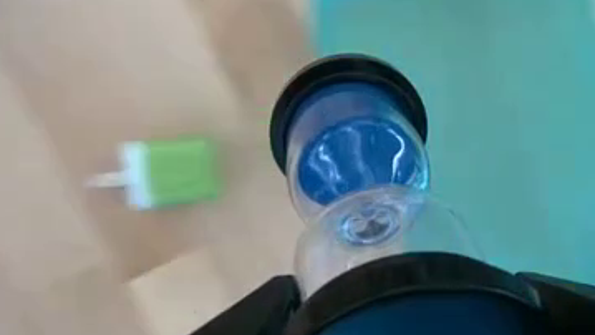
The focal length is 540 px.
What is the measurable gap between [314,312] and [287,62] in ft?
0.757

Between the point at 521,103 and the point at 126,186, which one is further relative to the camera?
the point at 521,103

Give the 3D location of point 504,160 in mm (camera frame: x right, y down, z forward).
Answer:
(124, -5, 311)

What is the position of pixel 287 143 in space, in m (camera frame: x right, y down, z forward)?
(-0.002, -0.006, 0.143)

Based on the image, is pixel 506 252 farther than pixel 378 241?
Yes

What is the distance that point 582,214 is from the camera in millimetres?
321

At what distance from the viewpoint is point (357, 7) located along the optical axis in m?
0.294

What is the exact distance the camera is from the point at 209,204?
0.290 metres

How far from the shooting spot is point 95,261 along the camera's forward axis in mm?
283

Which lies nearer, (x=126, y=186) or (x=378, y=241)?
(x=378, y=241)

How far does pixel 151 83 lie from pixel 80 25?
0.134 feet

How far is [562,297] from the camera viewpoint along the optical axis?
0.080m

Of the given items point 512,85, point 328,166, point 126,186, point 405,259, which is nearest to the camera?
point 405,259

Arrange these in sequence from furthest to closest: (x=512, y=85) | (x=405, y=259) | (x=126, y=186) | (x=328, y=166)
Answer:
(x=512, y=85)
(x=126, y=186)
(x=328, y=166)
(x=405, y=259)

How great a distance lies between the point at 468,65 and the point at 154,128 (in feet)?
0.573

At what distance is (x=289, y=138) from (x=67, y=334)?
0.203 meters

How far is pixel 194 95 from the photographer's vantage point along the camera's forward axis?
11.24 inches

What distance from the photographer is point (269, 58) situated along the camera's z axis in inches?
11.40

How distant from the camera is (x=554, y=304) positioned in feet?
0.266

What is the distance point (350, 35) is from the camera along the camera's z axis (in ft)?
0.964

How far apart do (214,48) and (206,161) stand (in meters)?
0.063

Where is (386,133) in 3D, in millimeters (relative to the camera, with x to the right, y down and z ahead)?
(21, -8, 124)
